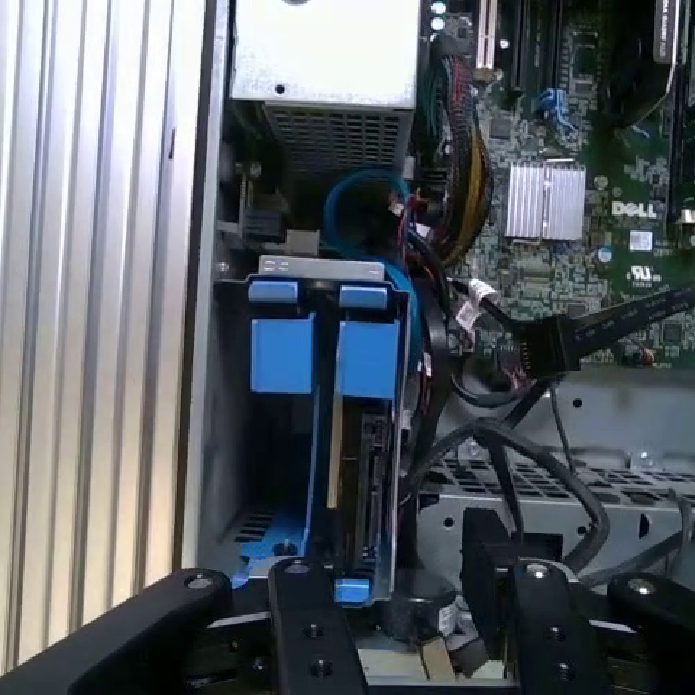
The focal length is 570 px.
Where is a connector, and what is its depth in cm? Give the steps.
Pixel: (549, 348)
Edges: (544, 319), (553, 376)
Apparent span = sqrt((553 - 544)^2 + (376 - 319)^2) = 58 px
Actual span ≈ 1.4 cm
Distance from the camera = focal length * actual span / apparent span = 570 * 1.4 / 58 = 13.8 cm
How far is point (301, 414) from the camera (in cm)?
34.5
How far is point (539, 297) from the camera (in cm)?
33.3
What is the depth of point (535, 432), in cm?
34.6
